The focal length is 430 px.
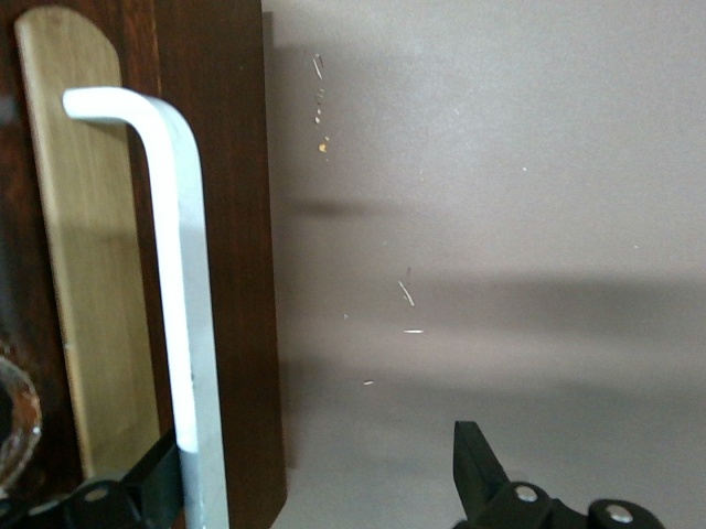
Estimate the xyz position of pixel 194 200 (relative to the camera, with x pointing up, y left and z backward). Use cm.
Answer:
(2.1, 4.8, -12.7)

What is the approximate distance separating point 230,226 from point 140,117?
0.329 feet

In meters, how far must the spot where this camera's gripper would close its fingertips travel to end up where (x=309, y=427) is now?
0.140

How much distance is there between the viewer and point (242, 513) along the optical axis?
238 mm

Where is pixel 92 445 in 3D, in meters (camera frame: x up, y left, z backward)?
(-0.056, 0.083, -0.133)

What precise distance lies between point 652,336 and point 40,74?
0.915 feet

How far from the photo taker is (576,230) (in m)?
0.223

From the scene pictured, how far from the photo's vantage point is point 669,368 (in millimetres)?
223

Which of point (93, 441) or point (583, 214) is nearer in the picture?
point (93, 441)

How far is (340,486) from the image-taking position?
0.973 ft

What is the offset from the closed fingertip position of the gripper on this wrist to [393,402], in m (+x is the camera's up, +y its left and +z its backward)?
(-0.023, -0.034, -0.109)

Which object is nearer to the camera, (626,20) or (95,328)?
(95,328)

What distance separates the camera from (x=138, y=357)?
0.152 m

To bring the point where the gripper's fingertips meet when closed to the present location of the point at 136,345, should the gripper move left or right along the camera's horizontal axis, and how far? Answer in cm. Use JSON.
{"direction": "left", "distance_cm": 6.8}

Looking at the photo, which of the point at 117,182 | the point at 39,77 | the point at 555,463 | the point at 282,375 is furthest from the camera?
the point at 282,375

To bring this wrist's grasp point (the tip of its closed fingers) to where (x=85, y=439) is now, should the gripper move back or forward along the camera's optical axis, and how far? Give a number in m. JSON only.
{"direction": "back", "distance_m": 0.032}

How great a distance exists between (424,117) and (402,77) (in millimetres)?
25

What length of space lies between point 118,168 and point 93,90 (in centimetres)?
2.7

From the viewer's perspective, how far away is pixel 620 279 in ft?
0.726

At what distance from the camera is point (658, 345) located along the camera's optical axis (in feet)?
0.729

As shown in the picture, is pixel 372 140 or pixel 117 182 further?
pixel 372 140

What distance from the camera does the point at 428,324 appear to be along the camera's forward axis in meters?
0.256

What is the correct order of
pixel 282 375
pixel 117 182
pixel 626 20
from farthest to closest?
pixel 282 375 → pixel 626 20 → pixel 117 182

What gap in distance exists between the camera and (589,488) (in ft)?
0.811

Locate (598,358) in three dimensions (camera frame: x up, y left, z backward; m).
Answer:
(-0.049, -0.132, -0.232)

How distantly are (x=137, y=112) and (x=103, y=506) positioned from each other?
10.2 cm

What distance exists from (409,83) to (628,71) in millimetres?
105
